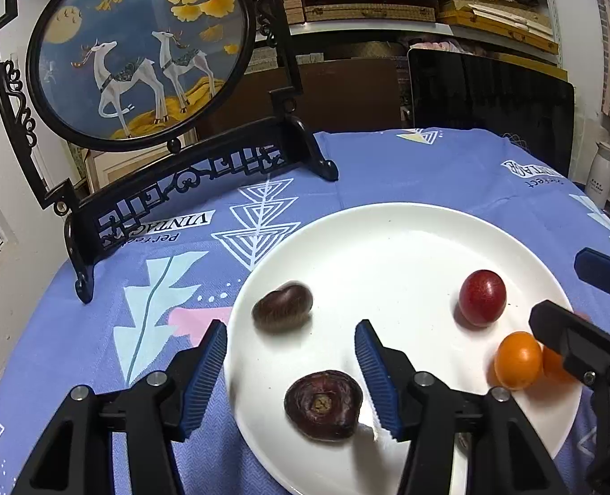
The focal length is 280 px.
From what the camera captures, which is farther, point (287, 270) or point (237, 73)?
point (237, 73)

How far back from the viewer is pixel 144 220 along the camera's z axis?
0.343m

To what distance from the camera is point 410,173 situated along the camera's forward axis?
369mm

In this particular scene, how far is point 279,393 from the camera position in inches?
5.89

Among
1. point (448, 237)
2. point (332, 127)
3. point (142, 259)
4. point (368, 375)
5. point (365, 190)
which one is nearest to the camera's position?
point (368, 375)

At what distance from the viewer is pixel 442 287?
204 mm

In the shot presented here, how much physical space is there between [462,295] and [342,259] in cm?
10.6

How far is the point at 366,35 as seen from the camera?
85.1cm

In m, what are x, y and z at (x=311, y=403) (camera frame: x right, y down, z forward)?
(0.005, 0.082, 0.127)

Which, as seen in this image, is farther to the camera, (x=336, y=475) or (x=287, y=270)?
(x=287, y=270)

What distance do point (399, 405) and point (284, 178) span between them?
382 mm

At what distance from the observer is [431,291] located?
0.203m

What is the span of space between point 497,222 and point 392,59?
926 mm

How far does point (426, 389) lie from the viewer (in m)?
0.069

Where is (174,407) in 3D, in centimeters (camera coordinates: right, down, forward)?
(-3.7, 4.6, 6.3)

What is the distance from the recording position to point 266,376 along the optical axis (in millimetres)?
154

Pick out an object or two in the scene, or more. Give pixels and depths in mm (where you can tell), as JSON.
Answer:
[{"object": "small orange fruit", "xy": [518, 359]}, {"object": "dark water chestnut", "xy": [283, 308]}, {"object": "white plate", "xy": [406, 241], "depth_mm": 242}]

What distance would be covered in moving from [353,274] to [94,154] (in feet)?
4.478
